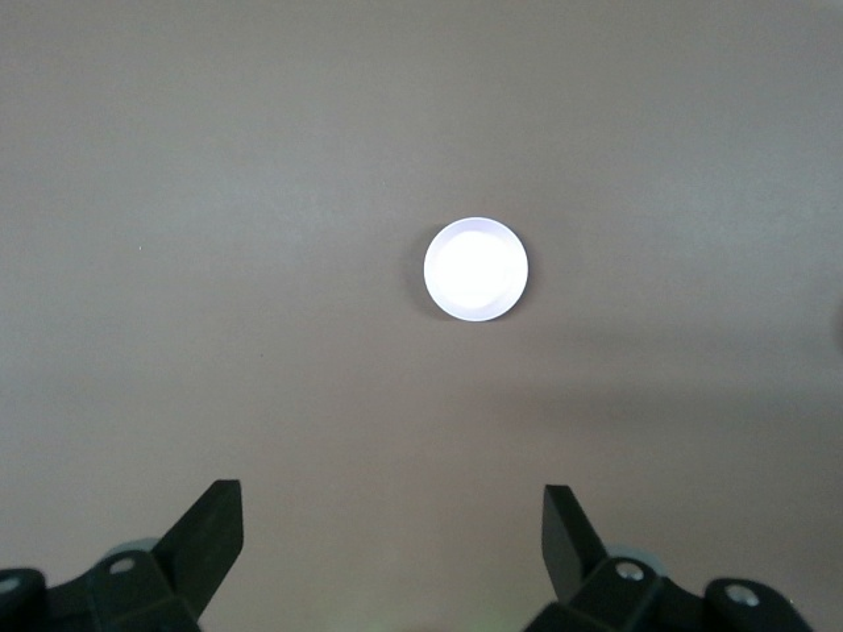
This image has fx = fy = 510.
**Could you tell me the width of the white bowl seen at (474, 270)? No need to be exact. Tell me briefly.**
Somewhere near 13 cm.

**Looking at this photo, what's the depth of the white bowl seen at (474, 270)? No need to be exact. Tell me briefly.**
63 cm or so.

